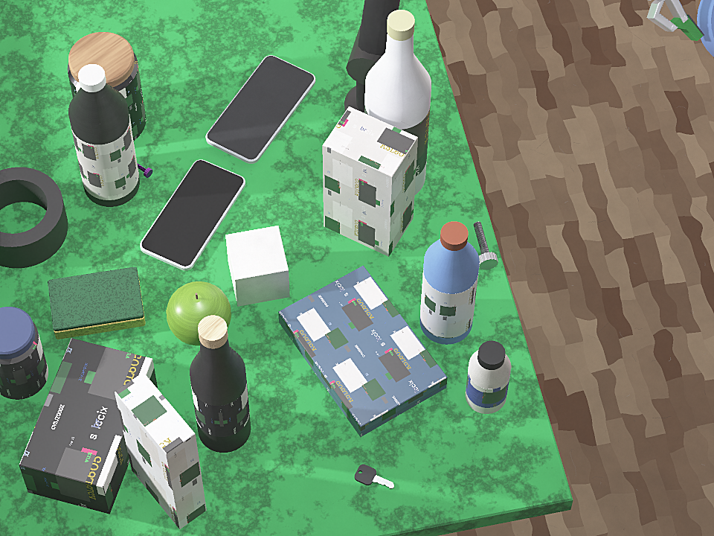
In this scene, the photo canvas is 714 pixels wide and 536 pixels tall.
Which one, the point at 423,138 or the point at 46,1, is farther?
the point at 46,1

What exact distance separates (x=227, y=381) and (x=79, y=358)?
0.204 m

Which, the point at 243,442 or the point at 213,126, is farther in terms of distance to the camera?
the point at 213,126

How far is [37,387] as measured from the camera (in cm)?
215.0

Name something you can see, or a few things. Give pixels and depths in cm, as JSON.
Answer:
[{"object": "bottle", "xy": [219, 389], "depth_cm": 200.4}]

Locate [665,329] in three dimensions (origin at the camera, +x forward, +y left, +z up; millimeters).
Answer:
(3239, -527, -105)

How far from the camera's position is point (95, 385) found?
82.27 inches

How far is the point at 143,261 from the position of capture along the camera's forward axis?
2.257 m

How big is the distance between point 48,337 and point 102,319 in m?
0.070

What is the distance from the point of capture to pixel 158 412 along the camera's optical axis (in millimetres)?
1940

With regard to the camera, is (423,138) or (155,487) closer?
(155,487)

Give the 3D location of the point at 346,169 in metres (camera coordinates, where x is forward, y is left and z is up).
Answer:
(2.154, 0.012, 0.112)

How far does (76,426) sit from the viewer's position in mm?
2064

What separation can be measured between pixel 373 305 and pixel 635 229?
4.088 ft

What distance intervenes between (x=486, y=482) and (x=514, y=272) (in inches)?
47.86

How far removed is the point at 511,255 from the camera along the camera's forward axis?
3314 mm

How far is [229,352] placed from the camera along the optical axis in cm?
198.3

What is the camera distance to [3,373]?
6.892 feet
